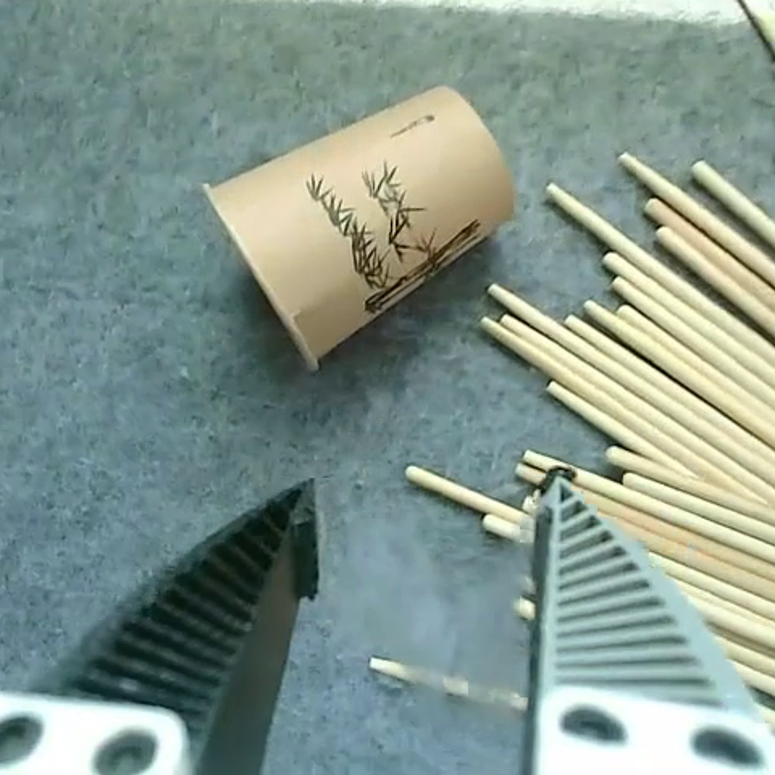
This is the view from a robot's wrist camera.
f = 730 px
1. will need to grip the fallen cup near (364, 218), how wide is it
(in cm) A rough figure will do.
6 centimetres
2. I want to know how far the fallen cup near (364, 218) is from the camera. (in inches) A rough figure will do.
9 inches
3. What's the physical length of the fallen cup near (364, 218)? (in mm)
91 millimetres
